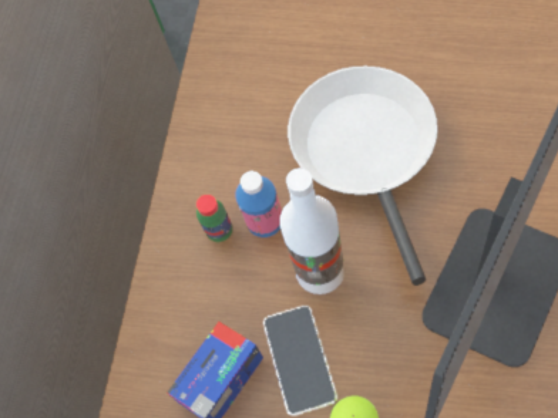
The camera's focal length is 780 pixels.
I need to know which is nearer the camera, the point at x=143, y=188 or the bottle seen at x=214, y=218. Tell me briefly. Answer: The bottle seen at x=214, y=218 is closest.
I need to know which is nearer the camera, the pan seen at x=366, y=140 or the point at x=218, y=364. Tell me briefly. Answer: The point at x=218, y=364 is closest.
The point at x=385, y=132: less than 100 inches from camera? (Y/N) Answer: Y
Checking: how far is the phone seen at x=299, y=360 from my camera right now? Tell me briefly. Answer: It's roughly 44.6 inches from the lens.
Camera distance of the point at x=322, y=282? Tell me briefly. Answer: Approximately 44.7 inches.
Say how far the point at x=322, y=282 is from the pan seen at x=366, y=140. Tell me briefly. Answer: Best guess: 11.0 inches.
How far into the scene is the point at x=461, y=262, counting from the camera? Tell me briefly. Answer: Approximately 45.7 inches.
